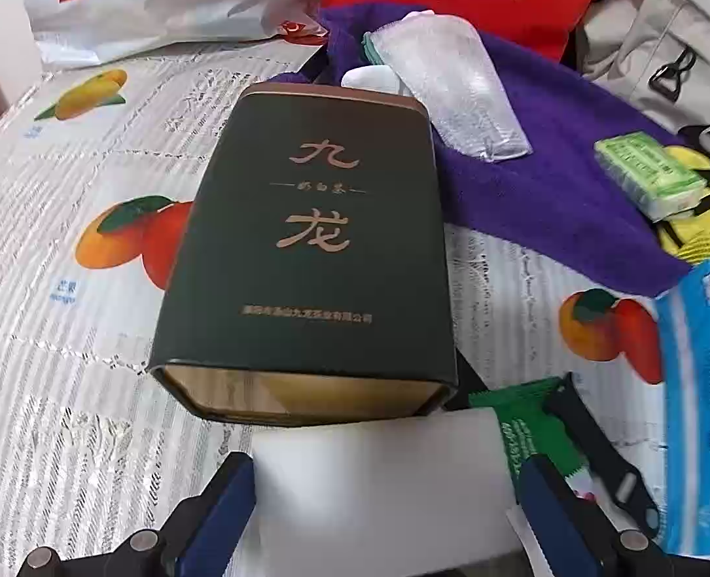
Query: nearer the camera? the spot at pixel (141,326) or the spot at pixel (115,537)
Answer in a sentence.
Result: Comparing the spot at pixel (141,326) with the spot at pixel (115,537), the nearer to the camera is the spot at pixel (115,537).
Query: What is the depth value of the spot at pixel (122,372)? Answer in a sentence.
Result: From the viewpoint of this photo, the spot at pixel (122,372) is 142 mm away.
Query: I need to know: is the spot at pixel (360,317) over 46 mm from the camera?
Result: Yep.
